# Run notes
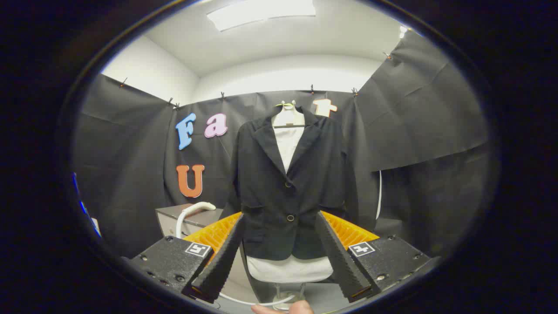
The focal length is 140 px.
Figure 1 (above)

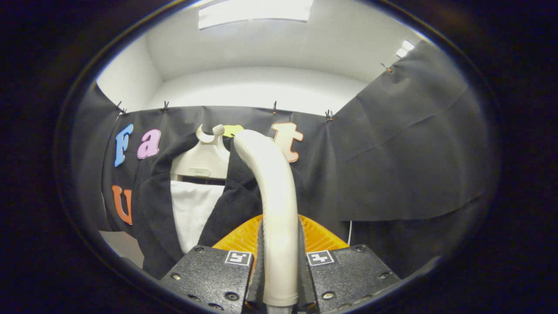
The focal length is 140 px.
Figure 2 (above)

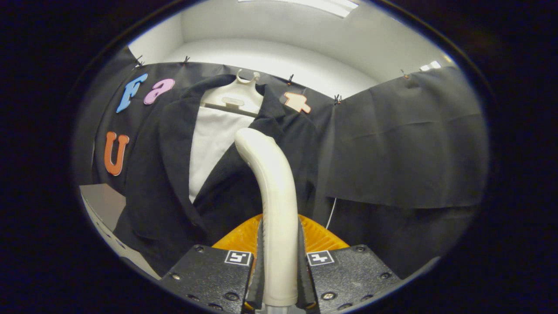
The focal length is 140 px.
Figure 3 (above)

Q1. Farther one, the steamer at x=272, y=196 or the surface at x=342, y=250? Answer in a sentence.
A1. That would be the steamer at x=272, y=196.

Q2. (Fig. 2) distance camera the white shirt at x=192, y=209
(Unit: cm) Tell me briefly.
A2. Roughly 17.4 cm from the viewpoint.

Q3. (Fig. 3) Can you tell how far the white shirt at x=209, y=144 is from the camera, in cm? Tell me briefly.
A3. 20.4 cm or so.

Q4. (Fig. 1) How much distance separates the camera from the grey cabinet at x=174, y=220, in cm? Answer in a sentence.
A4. It's about 42.4 cm away.

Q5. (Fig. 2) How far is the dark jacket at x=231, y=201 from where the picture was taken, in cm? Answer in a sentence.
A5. It's roughly 18.3 cm from the lens.

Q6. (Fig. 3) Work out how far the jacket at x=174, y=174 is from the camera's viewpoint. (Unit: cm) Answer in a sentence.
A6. It's about 15.4 cm away.

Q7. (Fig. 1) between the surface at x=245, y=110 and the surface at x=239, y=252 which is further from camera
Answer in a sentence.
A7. The surface at x=245, y=110 lies farther out.

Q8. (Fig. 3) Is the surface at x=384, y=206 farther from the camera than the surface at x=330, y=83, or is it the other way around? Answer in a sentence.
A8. It would be the surface at x=330, y=83.

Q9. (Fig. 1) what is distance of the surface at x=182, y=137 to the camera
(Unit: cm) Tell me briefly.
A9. 96.3 cm or so.

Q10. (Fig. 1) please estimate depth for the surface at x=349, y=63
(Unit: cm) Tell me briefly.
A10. 109.2 cm from the camera.

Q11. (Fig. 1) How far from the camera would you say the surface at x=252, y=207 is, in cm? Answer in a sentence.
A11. I'd estimate 39.9 cm.

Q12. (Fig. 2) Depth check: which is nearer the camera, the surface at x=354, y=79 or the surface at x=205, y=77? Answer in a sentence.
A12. The surface at x=205, y=77 is closer to the camera.

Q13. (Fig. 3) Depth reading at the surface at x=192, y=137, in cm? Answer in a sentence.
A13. It's 19.4 cm away.

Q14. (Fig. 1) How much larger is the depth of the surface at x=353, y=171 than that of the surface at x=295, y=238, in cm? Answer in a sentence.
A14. It's 11.5 cm farther away.

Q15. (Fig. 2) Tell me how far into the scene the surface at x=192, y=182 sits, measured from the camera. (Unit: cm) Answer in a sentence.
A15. The camera is 21.1 cm from the surface at x=192, y=182.

